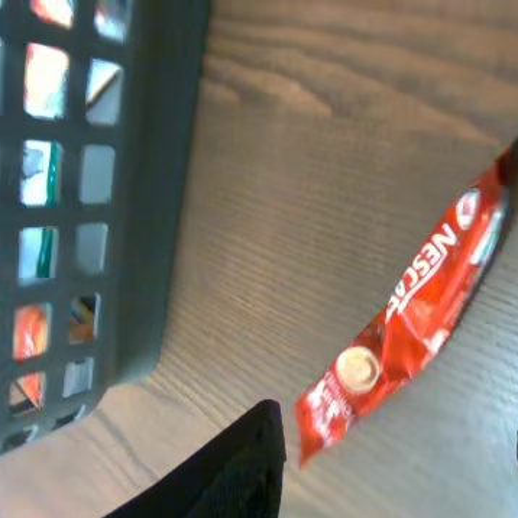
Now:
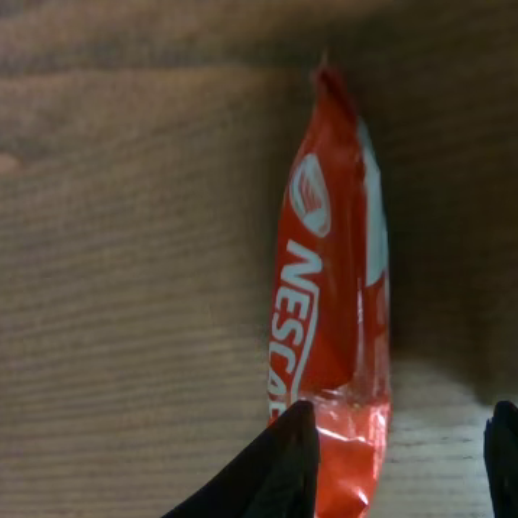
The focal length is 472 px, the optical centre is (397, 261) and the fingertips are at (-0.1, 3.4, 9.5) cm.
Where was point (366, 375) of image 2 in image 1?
[444, 310]
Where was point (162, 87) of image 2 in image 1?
[426, 114]
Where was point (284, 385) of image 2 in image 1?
[404, 291]
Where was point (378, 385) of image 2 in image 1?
[448, 317]
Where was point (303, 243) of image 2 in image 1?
[451, 228]
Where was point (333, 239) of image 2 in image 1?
[466, 233]
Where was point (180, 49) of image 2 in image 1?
[444, 101]
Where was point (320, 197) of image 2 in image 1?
[471, 211]
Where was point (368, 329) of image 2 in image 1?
[459, 284]
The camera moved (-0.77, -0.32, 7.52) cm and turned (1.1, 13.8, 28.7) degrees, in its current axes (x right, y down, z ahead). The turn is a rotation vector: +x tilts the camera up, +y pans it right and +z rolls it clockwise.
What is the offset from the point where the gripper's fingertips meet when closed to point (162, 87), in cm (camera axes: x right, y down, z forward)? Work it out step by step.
In image 1: (426, 114)
Lens distortion: small
Without the rotation = (426, 114) rotated by (-1.1, -13.8, -28.7) degrees = (242, 152)
Shift in x = 242 - 162 = 80 px
Pixels from centre = 242 - 397 = -155 px
Depth = (focal length × move right - pixels from centre × move ahead) / shift = (472 × (-0.77) - (-155) × 7.52) / 80 = (-363.44 - (-1165.6)) / 80 = 802.16 / 80 = 10.0 cm
Right of the camera = (x - centre x) × depth / focal length = (162 - 397) × 10.0 / 472 = -5.0 cm
Down from the camera = (y - centre y) × depth / focal length = (87 - 261) × 10.0 / 472 = -3.7 cm
From the fingertips = (right, down, depth) - fingertips = (-5.0, -3.7, 10.0) - (-0.1, 3.4, 9.5) = (-4.9, -7.1, 0.5) cm
Between the fingers? no
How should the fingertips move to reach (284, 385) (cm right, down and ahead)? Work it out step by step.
In image 1: (404, 291)
Lens distortion: small
Without the rotation = (404, 291) rotated by (-1.1, -13.8, -28.7) degrees = (310, 322)
Shift in y = 322 - 385 = -63 px
Pixels from centre = 322 - 261 = 61 px
Depth = (focal length × move down - pixels from centre × move ahead) / shift = (472 × (-0.32) - 61 × 7.52) / (-63) = (-151.04 - 458.72) / (-63) = -609.76 / (-63) = 9.7 cm
Right of the camera = (x - centre x) × depth / focal length = (284 - 397) × 9.7 / 472 = -2.3 cm
Down from the camera = (y - centre y) × depth / focal length = (385 - 261) × 9.7 / 472 = 2.5 cm
From the fingertips = (right, down, depth) - fingertips = (-2.3, 2.5, 9.7) - (-0.1, 3.4, 9.5) = (-2.2, -0.9, 0.2) cm
Between the fingers? maybe
